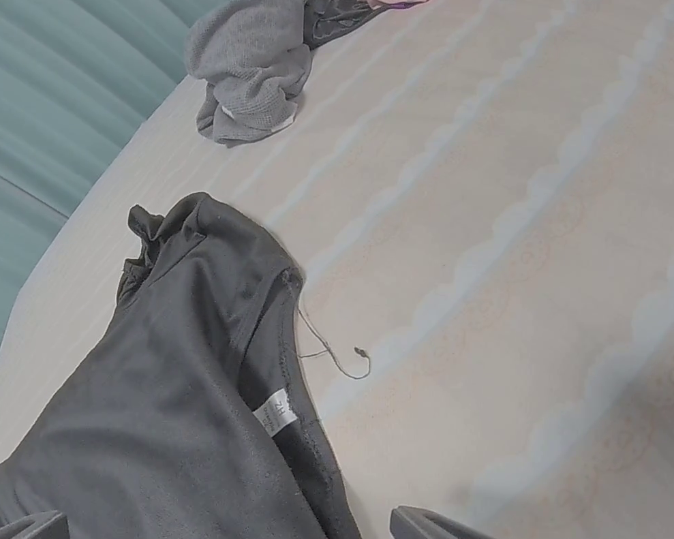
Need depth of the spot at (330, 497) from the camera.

13.1 cm

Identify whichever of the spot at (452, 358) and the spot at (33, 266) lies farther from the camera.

The spot at (33, 266)

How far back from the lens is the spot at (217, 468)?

16.0 cm

